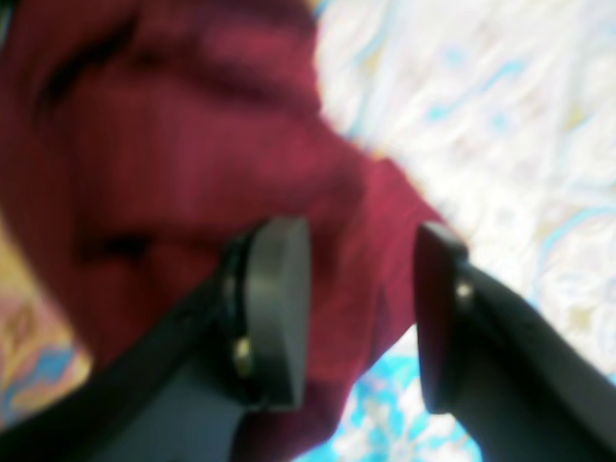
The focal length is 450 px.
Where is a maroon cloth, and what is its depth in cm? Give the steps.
Position in the image: (138, 126)
Edges: (53, 295), (321, 118)
Span in the image = sqrt((321 - 53)^2 + (295 - 118)^2) = 321 px
Actual span ≈ 14.8 cm
Depth = focal length * actual span / span in the image = 450 * 14.8 / 321 = 20.7 cm
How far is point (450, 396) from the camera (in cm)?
9.7
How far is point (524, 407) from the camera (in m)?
0.069
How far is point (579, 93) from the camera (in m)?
0.235
